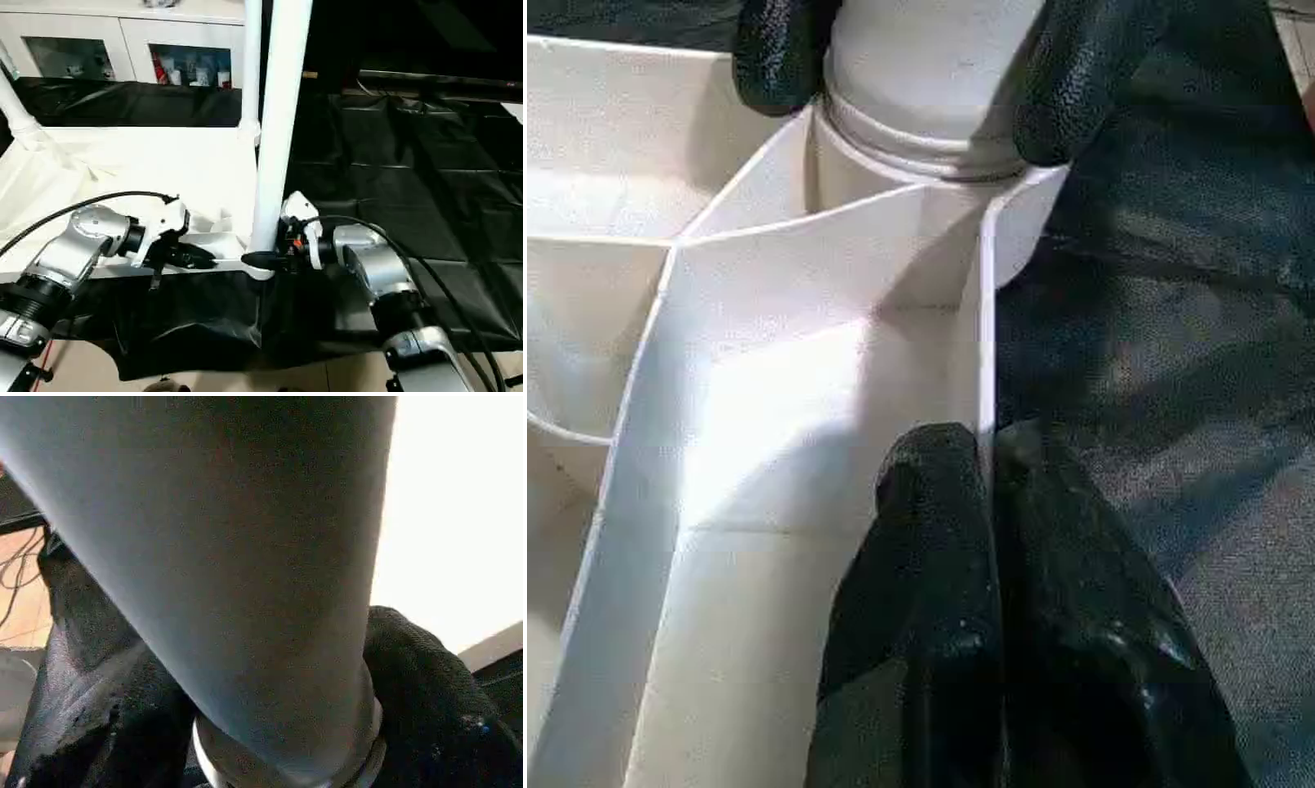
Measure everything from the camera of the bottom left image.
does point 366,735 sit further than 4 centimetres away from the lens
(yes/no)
Yes
